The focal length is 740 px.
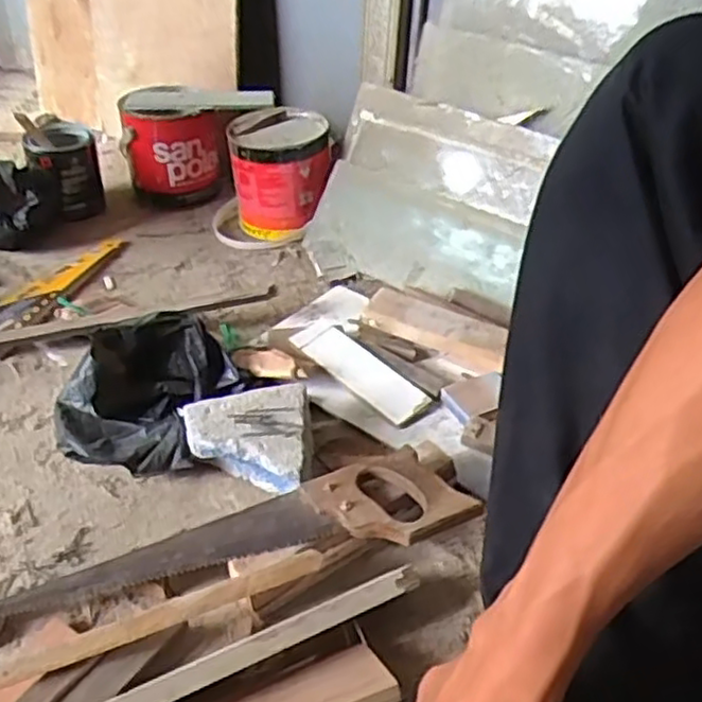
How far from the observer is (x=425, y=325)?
2.916 ft

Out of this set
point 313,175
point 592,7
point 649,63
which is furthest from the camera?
point 313,175

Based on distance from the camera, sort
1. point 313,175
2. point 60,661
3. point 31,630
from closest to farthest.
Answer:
point 60,661 < point 31,630 < point 313,175

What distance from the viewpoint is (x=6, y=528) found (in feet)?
2.323

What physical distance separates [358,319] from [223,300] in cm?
17.2

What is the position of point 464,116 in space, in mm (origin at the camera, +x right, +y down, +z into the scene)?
(156, -321, 1017)

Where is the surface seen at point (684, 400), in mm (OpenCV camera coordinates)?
(135, 20, 302)

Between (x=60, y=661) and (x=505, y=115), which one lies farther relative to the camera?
(x=505, y=115)

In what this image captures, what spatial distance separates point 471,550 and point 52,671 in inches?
14.72

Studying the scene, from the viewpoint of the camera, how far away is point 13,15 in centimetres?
163.5

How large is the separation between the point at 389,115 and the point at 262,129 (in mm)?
189

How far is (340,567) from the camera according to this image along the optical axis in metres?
0.676

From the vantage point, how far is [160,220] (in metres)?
1.173

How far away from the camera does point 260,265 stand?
108.6 centimetres

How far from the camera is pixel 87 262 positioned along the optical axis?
1.065 meters

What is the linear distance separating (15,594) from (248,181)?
0.665m

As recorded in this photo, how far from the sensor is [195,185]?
1.203 m

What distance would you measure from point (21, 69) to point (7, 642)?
1.421m

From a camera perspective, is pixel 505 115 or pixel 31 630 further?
pixel 505 115

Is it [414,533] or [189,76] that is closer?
[414,533]

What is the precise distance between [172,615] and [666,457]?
429 mm

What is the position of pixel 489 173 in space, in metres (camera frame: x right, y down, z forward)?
(0.186, -0.239, 1.002)

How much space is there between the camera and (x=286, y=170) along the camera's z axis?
1067 millimetres
